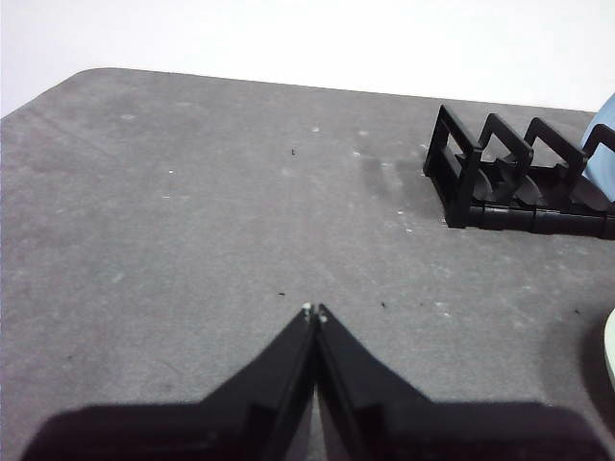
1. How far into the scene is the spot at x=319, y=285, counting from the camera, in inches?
12.8
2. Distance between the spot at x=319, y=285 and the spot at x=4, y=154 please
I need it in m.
0.366
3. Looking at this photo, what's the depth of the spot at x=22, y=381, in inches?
9.4
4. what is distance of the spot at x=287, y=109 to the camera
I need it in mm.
650
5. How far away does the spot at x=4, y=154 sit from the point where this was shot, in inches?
17.7
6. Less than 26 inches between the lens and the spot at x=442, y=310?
yep
